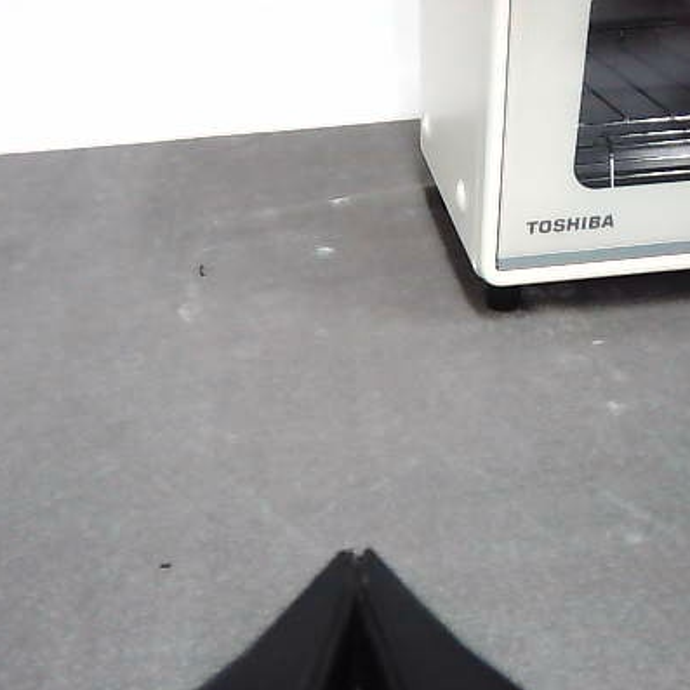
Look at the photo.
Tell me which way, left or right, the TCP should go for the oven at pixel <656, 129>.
Right
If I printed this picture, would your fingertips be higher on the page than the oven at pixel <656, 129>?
No
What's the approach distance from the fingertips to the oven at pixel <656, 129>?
26.2 cm
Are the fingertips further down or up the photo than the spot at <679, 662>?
Up
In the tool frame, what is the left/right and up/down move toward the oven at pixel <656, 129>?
Right 13.4 cm; up 6.8 cm
